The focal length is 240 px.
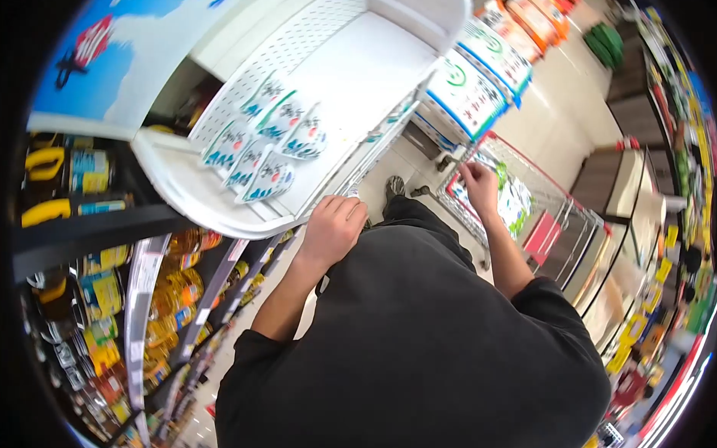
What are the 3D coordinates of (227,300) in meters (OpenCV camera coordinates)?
(-0.698, 0.397, 1.050)

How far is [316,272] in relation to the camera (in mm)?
395

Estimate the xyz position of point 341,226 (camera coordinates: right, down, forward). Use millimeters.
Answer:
(-28, 4, 377)

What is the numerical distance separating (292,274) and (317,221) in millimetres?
104

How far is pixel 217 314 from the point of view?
1.063 meters

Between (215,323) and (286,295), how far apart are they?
3.550ft

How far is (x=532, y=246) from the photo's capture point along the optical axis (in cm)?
84.9

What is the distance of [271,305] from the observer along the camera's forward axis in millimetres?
388

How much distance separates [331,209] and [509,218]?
0.942 m

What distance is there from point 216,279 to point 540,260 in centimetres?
133.7

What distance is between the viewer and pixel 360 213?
40.1 centimetres

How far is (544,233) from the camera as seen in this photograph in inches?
32.03

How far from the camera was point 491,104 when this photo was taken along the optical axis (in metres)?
0.914

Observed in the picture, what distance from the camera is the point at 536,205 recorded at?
104.3 cm

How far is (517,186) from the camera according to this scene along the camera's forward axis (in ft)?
3.208

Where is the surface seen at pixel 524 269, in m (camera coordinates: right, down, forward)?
(0.336, 0.092, 0.383)
